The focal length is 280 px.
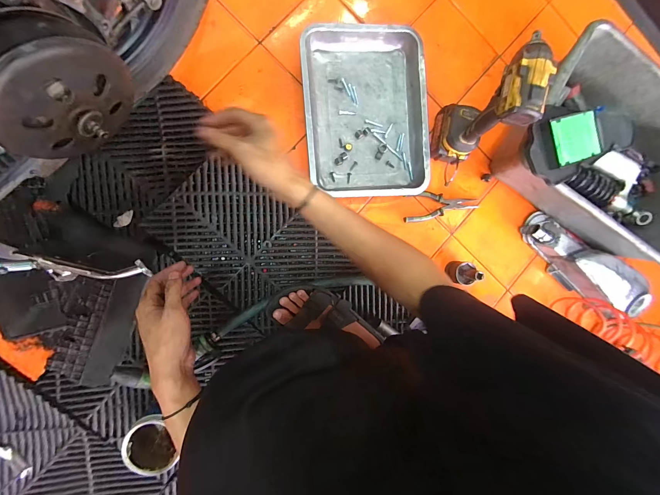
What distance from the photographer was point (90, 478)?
21.37 inches

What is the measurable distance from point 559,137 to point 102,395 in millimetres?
978

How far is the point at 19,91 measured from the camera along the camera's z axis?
22.1 cm

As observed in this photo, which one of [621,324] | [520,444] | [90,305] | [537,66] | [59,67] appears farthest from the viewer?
[621,324]

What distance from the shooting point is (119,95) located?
0.296 meters

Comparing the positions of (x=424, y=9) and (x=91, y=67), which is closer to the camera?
(x=91, y=67)

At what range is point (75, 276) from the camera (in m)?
0.539

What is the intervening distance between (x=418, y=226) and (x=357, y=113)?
0.950ft

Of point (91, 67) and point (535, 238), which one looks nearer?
point (91, 67)

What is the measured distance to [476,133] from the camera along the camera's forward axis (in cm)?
53.1

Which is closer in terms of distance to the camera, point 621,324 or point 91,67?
point 91,67

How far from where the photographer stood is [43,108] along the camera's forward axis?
24.3 cm

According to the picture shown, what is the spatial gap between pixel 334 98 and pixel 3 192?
551mm

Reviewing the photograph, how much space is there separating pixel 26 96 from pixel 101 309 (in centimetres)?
44.0

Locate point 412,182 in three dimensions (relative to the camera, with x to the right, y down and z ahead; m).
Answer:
(0.187, -0.148, 0.631)

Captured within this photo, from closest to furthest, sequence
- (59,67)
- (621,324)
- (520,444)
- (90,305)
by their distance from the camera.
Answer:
(59,67)
(520,444)
(90,305)
(621,324)

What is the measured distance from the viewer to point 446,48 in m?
0.639

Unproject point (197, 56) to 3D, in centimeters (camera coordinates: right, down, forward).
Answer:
(-27.3, -39.2, 56.9)

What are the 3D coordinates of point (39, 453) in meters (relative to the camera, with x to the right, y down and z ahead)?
(-0.553, 0.392, 0.529)

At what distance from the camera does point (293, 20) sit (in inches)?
22.63

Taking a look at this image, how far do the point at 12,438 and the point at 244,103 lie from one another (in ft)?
2.550

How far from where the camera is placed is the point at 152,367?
1.080ft

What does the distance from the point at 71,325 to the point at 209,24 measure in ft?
2.128
